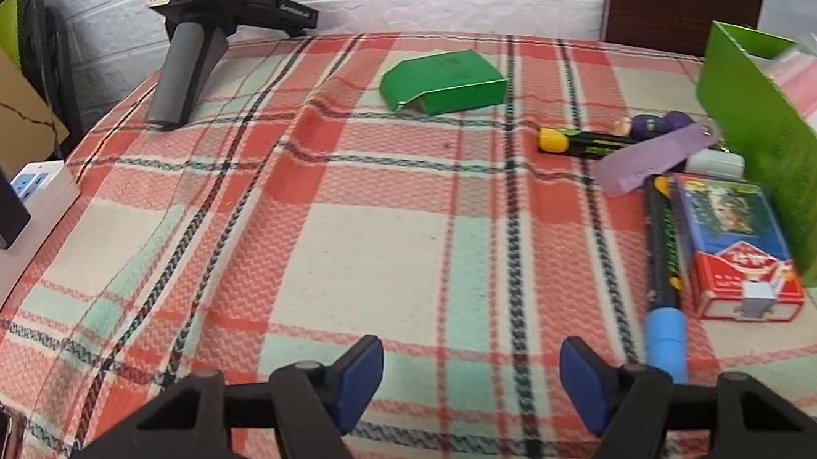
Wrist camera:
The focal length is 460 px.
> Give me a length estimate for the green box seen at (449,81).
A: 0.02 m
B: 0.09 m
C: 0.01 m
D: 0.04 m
B
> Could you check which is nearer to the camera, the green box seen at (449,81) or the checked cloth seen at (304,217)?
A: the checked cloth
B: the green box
A
